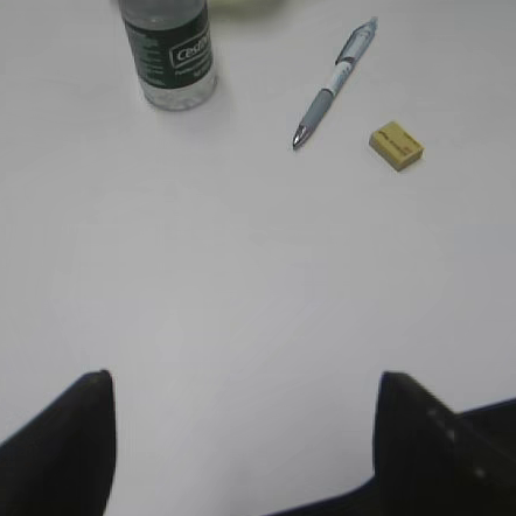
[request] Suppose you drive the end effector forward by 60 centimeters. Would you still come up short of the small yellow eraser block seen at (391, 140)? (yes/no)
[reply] No
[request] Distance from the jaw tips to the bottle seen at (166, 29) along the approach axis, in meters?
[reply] 0.301 meters
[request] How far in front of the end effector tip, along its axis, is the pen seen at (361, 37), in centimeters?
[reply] 38.9 centimeters
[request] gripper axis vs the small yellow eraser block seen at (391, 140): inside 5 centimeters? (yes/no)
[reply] No
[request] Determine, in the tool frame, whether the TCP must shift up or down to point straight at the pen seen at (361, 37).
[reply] Up
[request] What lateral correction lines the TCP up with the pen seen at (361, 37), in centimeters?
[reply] 9.8 centimeters to the right
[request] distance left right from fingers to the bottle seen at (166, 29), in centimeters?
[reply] 4.6 centimeters to the left
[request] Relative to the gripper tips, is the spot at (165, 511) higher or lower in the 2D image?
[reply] Lower
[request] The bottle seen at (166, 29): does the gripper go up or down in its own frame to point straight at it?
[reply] Up
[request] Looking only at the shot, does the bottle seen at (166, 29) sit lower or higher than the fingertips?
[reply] Higher
